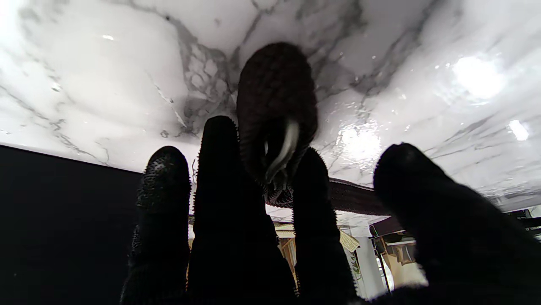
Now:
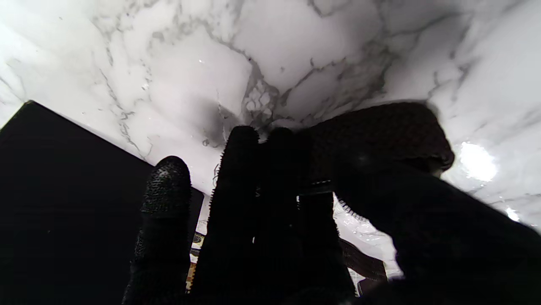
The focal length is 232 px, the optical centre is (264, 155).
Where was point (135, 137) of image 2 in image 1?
[82, 146]
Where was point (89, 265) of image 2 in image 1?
[77, 293]
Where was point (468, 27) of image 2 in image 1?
out of view
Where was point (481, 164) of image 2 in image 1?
[493, 90]
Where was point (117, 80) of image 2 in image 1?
[18, 87]
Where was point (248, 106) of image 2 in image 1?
[194, 81]
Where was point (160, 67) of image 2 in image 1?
[58, 58]
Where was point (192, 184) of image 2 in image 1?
hidden
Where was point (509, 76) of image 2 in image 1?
out of view
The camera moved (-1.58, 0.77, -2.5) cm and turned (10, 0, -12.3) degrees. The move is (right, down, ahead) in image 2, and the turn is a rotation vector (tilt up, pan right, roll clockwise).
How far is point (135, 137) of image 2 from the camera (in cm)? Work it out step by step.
Match in image 1: (82, 146)
Lens distortion: small
With the camera's turn undone = (82, 146) rotated by (-10, 0, 12.3) degrees = (85, 148)
Parallax in x = 85 - 135 = -50 px
Pixels from centre = 85 - 264 = -179 px
Depth = (focal length · move right - pixels from centre · move ahead) / parallax = (232 · (-1.58) - (-179) · (-2.5)) / (-50) = (-366.56 - 447.5) / (-50) = -814.06 / (-50) = 16.3 cm
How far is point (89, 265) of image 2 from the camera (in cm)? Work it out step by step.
Match in image 1: (77, 293)
Lens distortion: small
With the camera's turn undone = (77, 293) rotated by (-10, 0, 12.3) degrees = (23, 303)
Parallax in x = 23 - 89 = -66 px
Pixels from centre = 23 - 264 = -241 px
Depth = (focal length · move right - pixels from centre · move ahead) / parallax = (232 · (-1.58) - (-241) · (-2.5)) / (-66) = (-366.56 - 602.5) / (-66) = -969.06 / (-66) = 14.7 cm
